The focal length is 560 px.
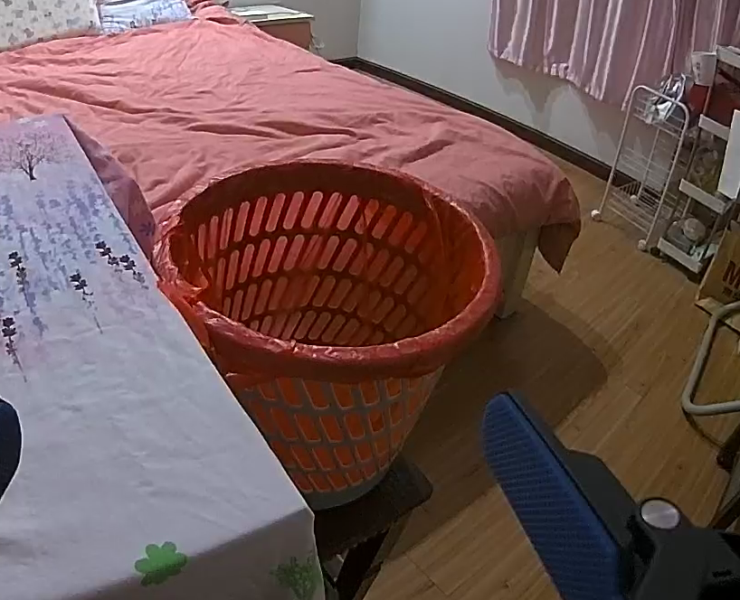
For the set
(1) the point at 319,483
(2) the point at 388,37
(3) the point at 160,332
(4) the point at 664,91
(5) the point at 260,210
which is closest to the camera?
(3) the point at 160,332

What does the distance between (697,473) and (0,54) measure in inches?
98.35

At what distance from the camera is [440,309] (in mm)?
518

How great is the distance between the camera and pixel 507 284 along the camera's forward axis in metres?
1.379

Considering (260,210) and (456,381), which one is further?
(456,381)

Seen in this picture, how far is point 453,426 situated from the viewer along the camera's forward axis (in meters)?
1.170

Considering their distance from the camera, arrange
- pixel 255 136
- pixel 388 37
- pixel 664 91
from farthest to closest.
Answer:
pixel 388 37, pixel 664 91, pixel 255 136

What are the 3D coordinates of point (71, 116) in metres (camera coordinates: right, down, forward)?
(-0.736, -0.458, 1.200)

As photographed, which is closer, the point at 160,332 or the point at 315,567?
the point at 315,567

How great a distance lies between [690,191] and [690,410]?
2.763 feet

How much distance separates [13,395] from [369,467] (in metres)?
0.301

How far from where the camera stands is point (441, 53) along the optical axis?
2791 mm

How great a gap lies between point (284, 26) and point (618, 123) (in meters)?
1.595

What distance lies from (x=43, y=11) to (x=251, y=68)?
0.937 meters

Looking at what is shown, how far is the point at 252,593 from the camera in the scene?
0.815 feet

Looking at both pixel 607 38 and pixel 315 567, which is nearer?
pixel 315 567

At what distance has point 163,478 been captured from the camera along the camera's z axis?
0.782ft

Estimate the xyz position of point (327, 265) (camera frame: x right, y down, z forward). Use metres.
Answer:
(-0.045, -0.036, 0.585)

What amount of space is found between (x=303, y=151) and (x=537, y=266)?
0.905 metres

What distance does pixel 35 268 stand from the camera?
13.28 inches

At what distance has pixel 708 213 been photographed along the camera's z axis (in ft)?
5.741

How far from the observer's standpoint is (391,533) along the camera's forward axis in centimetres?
63.1

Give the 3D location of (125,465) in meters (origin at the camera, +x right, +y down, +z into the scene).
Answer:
(-0.112, 0.081, 0.238)
